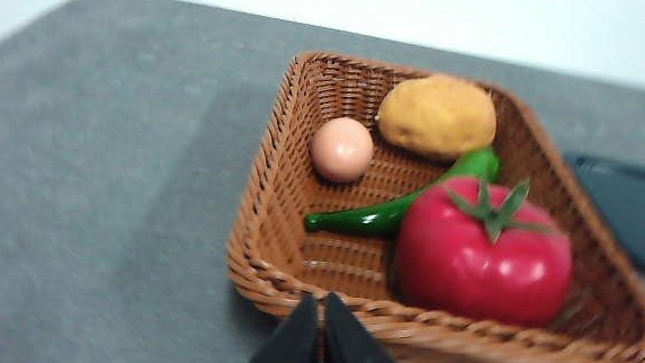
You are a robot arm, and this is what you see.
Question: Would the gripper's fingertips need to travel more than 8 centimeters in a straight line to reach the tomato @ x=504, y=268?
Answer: yes

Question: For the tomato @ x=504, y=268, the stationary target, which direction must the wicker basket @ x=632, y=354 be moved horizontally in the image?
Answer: left

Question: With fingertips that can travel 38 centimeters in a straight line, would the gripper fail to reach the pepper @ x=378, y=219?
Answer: no

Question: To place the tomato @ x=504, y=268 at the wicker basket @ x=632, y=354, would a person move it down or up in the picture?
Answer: down

